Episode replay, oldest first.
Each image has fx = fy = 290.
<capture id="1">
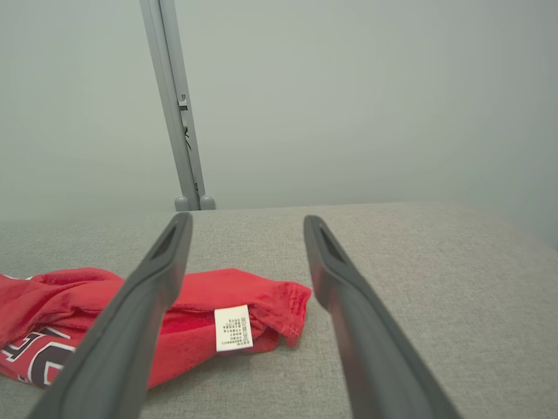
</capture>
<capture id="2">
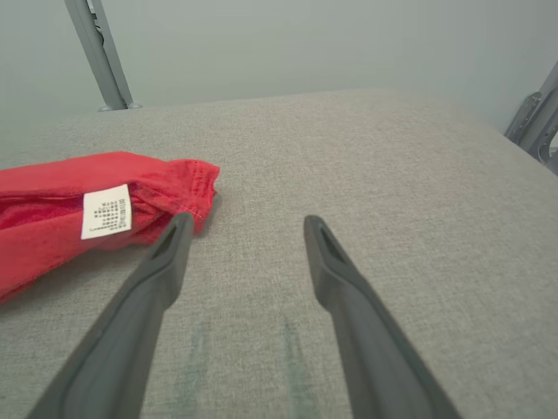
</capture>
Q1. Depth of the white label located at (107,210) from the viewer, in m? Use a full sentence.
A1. In this image, the depth of the white label located at (107,210) is roughly 0.145 m.

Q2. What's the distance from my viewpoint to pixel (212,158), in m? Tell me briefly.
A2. The camera is separated from pixel (212,158) by 0.258 m.

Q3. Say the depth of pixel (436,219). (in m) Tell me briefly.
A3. The distance between the lens and pixel (436,219) is 0.218 m.

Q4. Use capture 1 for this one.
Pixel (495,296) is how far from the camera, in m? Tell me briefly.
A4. The depth at pixel (495,296) is 0.291 m.

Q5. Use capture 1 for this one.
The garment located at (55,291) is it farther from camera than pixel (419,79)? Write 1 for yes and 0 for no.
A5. 0

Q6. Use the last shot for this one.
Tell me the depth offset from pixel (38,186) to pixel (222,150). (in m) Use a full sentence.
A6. From the viewpoint, pixel (222,150) is farther than pixel (38,186) by approximately 0.125 m.

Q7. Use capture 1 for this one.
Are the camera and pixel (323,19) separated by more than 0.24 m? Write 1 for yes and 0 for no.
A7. 1

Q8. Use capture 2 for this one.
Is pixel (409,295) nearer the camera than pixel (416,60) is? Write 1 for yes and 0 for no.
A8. 1

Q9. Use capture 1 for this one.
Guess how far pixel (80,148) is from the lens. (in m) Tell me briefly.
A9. In camera coordinates, pixel (80,148) has a depth of 0.665 m.

